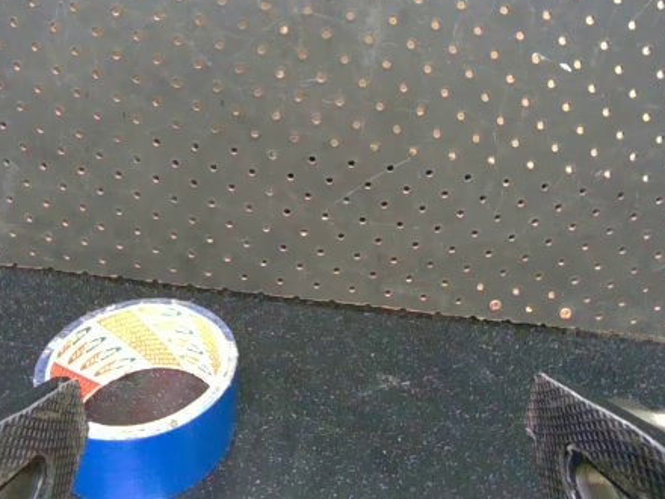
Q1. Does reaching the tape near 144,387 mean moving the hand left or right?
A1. From what I can see, left.

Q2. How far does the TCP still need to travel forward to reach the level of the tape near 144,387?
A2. I'd say 13.1 centimeters.

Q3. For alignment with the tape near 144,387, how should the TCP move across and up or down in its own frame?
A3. You'd move 9.6 centimeters left and 13.8 centimeters down.

